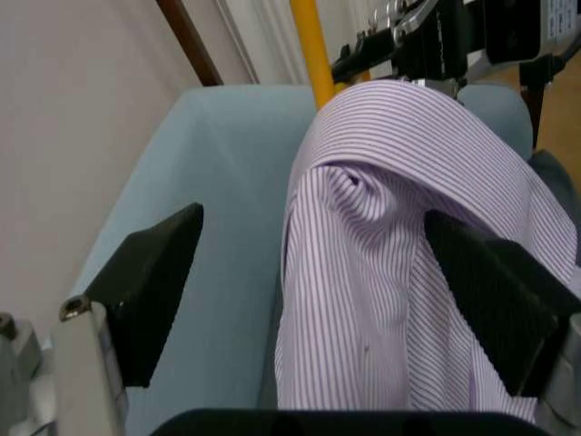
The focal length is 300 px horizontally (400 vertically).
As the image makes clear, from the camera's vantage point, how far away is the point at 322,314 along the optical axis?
0.097 m

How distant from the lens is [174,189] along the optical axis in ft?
1.845

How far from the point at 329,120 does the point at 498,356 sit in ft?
0.285

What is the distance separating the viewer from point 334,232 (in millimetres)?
108

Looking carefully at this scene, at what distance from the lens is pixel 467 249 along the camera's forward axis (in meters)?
0.097

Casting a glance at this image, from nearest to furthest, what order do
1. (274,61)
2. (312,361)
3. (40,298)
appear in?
1. (312,361)
2. (40,298)
3. (274,61)

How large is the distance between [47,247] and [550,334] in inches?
23.61

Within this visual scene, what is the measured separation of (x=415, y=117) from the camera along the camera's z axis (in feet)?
0.390

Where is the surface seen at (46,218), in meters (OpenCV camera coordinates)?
(-0.390, -0.001, 0.472)

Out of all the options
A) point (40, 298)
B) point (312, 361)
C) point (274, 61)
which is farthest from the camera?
point (274, 61)

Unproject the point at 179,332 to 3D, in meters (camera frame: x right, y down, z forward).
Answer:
(-0.189, 0.148, 0.511)

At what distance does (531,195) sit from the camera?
136 mm

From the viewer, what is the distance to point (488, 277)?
0.088 meters

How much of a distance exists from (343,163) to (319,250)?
0.096 feet

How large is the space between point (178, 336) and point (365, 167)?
1.575 feet

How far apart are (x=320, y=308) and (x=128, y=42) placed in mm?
729

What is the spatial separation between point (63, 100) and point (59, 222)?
0.163 metres

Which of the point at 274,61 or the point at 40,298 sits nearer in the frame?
the point at 40,298

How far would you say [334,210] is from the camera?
11.2 centimetres

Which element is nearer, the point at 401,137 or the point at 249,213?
the point at 401,137

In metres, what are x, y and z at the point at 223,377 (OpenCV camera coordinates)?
(-0.126, 0.233, 0.576)

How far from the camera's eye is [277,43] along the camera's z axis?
1.073m

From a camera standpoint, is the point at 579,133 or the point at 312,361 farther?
the point at 579,133
